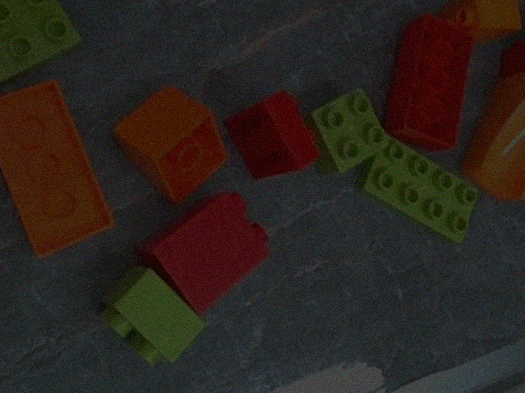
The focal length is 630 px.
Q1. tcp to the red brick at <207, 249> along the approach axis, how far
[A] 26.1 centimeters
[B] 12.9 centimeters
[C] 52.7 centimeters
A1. [B] 12.9 centimeters

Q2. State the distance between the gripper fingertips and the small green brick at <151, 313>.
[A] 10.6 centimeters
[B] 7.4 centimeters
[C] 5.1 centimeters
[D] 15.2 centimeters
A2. [D] 15.2 centimeters

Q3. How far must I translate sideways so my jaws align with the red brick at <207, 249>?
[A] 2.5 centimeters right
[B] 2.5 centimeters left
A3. [B] 2.5 centimeters left

